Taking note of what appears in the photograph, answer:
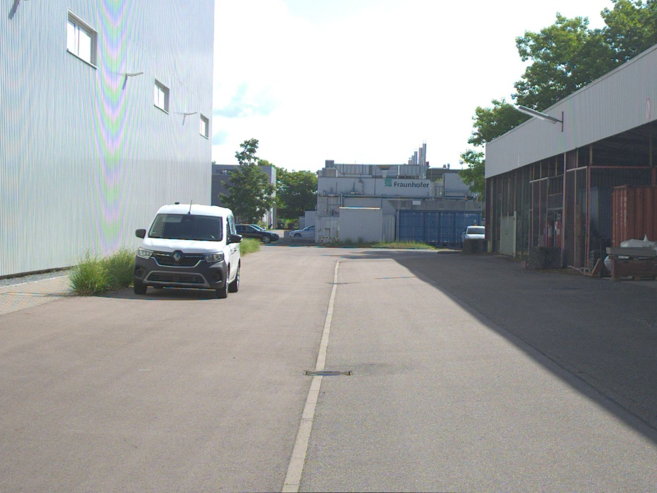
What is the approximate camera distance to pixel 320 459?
938 centimetres

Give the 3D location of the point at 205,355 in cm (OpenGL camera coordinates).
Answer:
(-141, -125, -1617)

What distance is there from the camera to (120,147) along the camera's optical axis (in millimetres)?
41558

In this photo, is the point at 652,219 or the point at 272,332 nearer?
the point at 272,332

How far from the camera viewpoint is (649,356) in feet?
52.0

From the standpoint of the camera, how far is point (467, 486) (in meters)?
8.27

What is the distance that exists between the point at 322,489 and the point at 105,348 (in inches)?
340

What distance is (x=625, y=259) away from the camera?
119 feet

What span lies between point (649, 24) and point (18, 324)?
65.0 metres

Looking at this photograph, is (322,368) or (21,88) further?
(21,88)

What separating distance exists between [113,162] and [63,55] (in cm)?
737

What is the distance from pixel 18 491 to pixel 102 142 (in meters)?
31.5

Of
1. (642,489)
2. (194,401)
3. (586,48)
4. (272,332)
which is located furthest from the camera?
(586,48)

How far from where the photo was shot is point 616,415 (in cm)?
1107

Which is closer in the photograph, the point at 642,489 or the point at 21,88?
the point at 642,489

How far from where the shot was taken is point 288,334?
19791 mm

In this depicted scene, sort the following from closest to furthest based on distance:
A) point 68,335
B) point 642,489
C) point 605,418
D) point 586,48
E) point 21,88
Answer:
point 642,489 → point 605,418 → point 68,335 → point 21,88 → point 586,48

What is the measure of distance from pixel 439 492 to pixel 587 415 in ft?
11.1

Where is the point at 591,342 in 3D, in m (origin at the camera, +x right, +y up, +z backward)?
(3.33, -1.21, -17.80)

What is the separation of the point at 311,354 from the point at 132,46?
2836 centimetres

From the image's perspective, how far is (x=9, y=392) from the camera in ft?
39.8

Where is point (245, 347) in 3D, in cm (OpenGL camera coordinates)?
(-103, -125, -1757)

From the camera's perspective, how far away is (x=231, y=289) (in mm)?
27236
